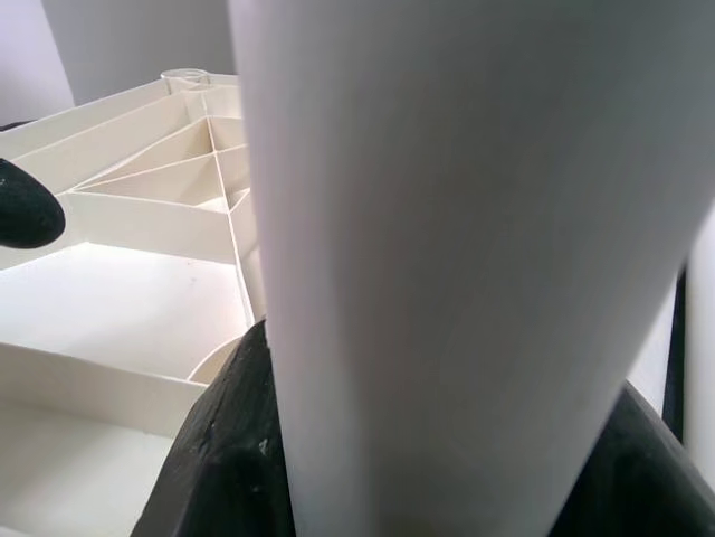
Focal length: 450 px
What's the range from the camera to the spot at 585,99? 41mm
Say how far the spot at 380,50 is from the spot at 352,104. 6mm
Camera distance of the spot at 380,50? 41mm
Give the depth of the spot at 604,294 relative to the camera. 53mm
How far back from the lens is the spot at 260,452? 56mm
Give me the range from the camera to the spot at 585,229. 47mm
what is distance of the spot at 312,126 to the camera 47mm
